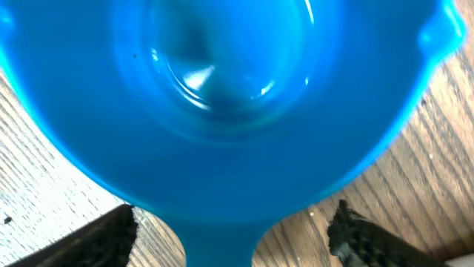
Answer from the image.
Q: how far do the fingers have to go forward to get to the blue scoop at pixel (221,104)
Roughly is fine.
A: 2 centimeters.
